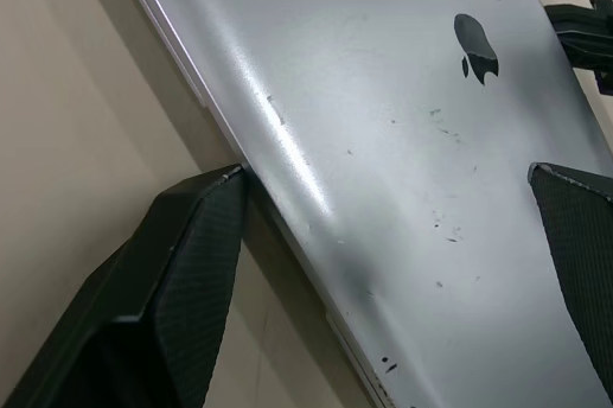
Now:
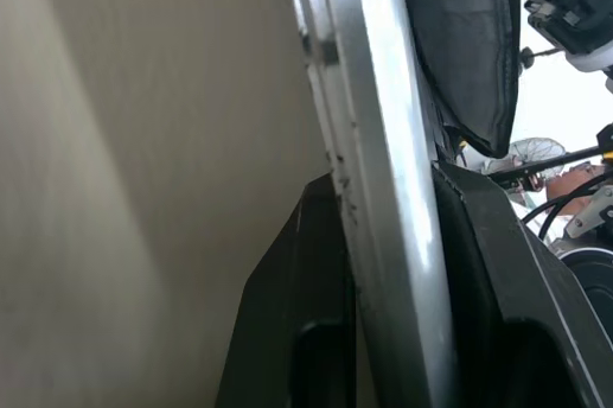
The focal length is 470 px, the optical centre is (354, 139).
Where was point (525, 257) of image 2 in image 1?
on the gripper
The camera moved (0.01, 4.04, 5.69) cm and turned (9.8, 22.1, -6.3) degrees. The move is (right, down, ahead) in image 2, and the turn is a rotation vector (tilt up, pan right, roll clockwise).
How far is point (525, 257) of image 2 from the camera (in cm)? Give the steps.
Same point in image 1: it moves with the camera, so can't triangulate
Estimated depth ≈ 6.5 cm
